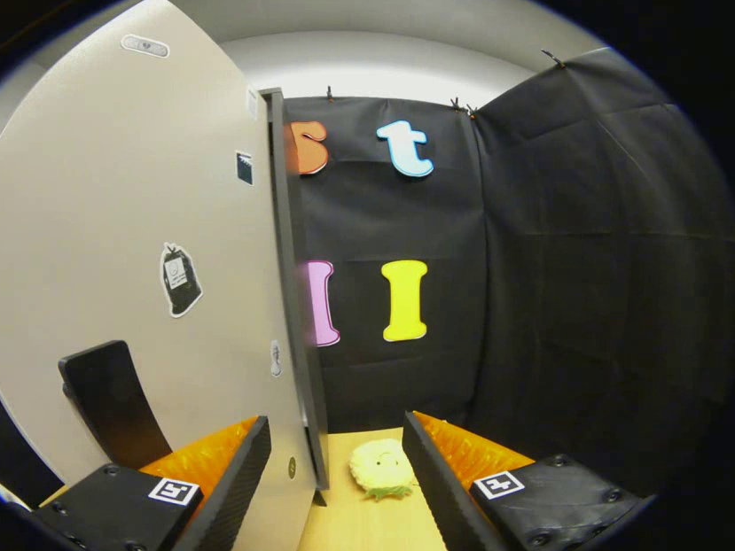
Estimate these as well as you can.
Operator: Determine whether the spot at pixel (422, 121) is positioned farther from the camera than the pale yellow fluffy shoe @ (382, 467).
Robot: yes
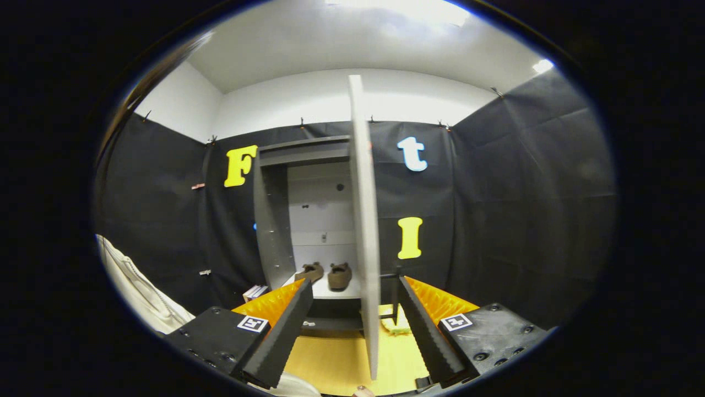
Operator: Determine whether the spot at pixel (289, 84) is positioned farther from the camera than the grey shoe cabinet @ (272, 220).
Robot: yes
